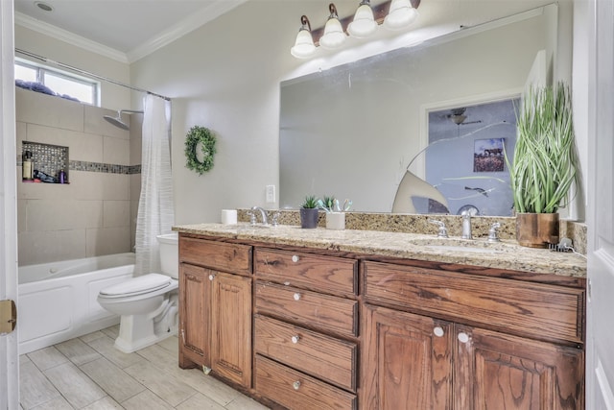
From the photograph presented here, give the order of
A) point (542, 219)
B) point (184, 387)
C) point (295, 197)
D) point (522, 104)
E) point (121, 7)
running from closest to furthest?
point (542, 219) → point (522, 104) → point (184, 387) → point (295, 197) → point (121, 7)

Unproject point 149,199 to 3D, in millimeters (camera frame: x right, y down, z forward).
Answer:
(-1444, -53, 2709)

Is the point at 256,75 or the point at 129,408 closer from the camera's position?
the point at 129,408

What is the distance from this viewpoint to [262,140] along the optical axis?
7.25 ft

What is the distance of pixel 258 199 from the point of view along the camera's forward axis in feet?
7.28

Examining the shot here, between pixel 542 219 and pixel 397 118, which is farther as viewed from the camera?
pixel 397 118

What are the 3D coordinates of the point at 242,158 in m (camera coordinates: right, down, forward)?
(-0.51, -0.36, 2.33)

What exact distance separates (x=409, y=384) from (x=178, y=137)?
105 inches

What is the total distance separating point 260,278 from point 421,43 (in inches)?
58.2

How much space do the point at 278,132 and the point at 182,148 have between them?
115 centimetres

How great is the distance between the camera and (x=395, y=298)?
1.05 m

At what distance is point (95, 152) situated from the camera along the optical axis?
3.13m

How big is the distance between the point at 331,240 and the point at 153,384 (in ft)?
4.46

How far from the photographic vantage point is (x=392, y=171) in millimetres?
1671

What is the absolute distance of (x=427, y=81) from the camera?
61.9 inches

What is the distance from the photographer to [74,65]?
2.96 m

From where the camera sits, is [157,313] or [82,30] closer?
[157,313]

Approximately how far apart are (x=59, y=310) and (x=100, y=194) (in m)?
1.40

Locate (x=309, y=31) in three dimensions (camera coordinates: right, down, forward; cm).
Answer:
(2, -112, 191)

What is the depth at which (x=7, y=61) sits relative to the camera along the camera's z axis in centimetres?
57

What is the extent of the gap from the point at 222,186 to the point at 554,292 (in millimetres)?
2181

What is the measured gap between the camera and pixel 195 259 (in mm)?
1698

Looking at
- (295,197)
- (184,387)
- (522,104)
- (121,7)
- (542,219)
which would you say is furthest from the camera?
(121,7)
